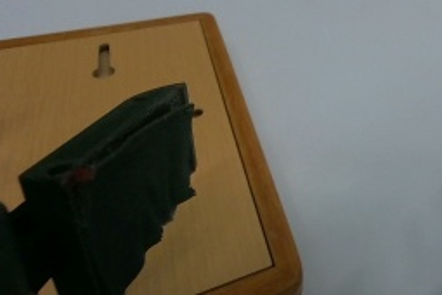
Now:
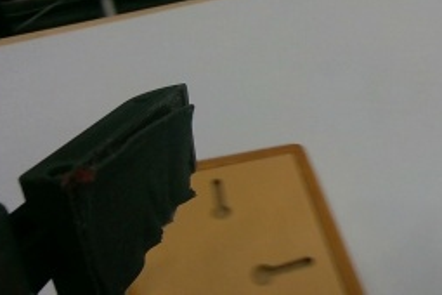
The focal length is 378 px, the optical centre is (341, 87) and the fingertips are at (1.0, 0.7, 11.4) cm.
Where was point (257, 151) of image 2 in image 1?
[160, 19]
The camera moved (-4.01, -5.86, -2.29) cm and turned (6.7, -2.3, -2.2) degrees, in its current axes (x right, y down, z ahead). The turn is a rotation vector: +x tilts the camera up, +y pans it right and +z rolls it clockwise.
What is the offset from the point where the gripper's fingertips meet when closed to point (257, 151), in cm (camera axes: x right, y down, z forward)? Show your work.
Match in image 1: (160, 19)
Lens distortion: small
Corrected for the turn = (160, 19) rotated by (-6.7, 2.3, 2.2) degrees = (183, 58)
Shift in y = 58 - 151 = -93 px
Pixels from centre = 58 - 87 = -29 px
Depth = (focal length × move down - pixels from centre × move ahead) / shift = (378 × (-5.86) - (-29) × (-2.29)) / (-93) = (-2215.08 - 66.41) / (-93) = -2281.49 / (-93) = 24.5 cm
Right of the camera = (x - centre x) × depth / focal length = (257 - 341) × 24.5 / 378 = -5.4 cm
Down from the camera = (y - centre y) × depth / focal length = (151 - 87) × 24.5 / 378 = 4.1 cm
From the fingertips = (right, down, depth) - fingertips = (-5.4, 4.1, 24.5) - (1.0, 0.7, 11.4) = (-6.4, 3.4, 13.1) cm
Between the fingers? no
